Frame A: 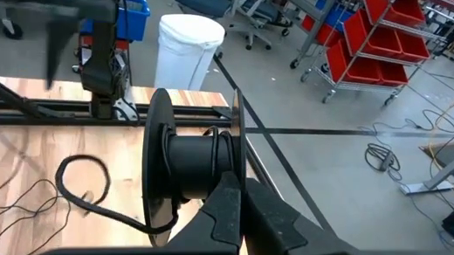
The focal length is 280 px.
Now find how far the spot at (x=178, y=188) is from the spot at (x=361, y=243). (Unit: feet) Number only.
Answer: 6.5
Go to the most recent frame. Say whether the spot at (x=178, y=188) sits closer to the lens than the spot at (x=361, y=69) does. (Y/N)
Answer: Y
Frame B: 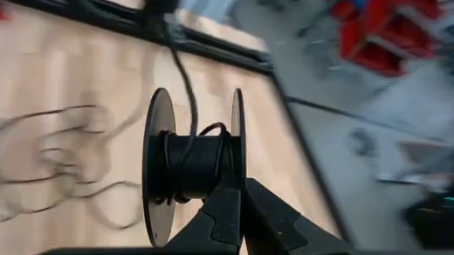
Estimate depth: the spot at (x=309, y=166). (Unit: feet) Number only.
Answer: 2.2
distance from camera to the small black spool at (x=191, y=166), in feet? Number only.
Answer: 0.4
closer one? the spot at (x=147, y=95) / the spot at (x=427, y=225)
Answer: spot at (x=147, y=95)
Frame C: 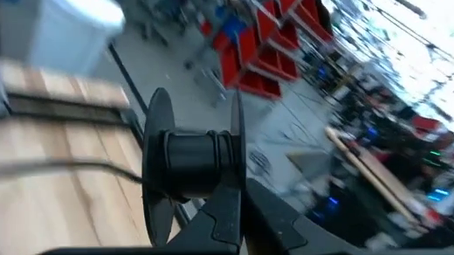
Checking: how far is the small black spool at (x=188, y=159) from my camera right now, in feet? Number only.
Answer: 0.4
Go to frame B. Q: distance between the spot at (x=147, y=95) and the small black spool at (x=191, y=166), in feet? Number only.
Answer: 1.4
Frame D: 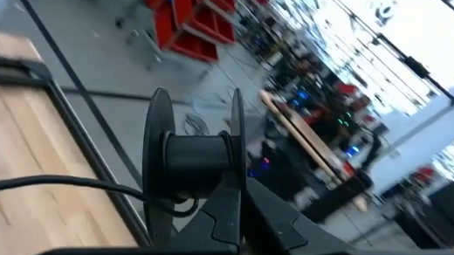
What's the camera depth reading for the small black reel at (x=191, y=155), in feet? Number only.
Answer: 0.4
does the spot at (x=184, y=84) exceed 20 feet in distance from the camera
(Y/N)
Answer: N
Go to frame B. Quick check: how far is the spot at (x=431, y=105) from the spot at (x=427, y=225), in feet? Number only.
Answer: 10.9
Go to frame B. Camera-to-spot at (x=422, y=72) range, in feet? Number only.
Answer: 15.4
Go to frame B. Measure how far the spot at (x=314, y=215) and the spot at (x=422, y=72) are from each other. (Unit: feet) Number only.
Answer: 17.1
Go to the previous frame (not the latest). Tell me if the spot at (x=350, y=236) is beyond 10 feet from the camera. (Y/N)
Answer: N
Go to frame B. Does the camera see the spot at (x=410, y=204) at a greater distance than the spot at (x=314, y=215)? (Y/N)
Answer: Y
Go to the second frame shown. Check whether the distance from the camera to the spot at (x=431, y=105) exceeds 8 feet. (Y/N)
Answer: Y
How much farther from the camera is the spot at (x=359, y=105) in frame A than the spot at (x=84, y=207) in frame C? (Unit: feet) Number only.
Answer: 9.5
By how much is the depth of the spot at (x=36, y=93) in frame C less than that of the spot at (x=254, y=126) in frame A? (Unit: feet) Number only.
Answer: 5.8
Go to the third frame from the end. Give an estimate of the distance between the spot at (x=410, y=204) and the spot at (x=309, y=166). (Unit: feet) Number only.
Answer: 8.0
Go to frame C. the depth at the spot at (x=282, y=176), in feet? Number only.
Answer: 10.0
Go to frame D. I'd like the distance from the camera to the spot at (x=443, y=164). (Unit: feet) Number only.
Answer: 11.7
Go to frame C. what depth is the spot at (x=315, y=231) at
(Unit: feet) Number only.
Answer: 0.2
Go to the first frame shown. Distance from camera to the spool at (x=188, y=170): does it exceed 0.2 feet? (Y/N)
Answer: Y
